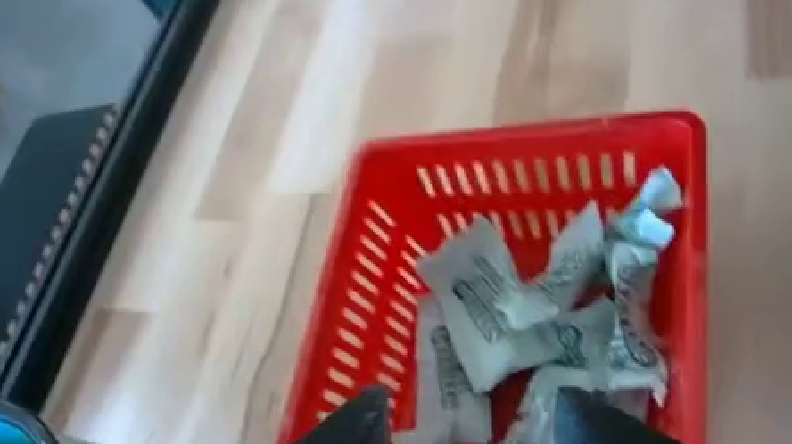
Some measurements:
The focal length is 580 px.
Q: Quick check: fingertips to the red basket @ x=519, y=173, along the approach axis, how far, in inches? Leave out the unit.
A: 4.1
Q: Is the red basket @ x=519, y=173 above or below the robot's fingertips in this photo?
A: above
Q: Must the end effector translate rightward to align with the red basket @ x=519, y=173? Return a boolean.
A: true
